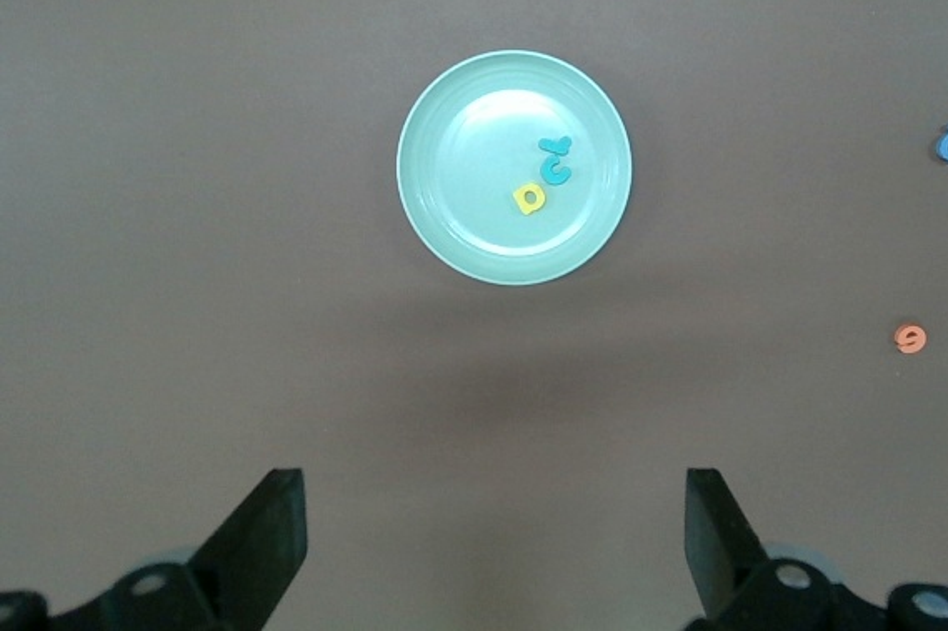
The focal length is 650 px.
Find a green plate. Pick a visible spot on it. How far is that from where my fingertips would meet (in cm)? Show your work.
Where the fingertips would meet: pixel (497, 482), depth ≈ 16.4 cm
Green plate: pixel (467, 114), depth ≈ 55.4 cm
Ahead = object depth − fingertip depth = 55.4 − 16.4 = 39.0 cm
Right of the fingertips ≈ -5.0 cm
Down from the fingertips ≈ -16.9 cm
Total distance = √(ahead² + right² + down²) = √(39.0² + (-5.0)² + (-16.9)²) = 42.8 cm
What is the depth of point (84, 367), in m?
0.591
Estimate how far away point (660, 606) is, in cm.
63.0
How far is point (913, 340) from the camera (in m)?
0.590
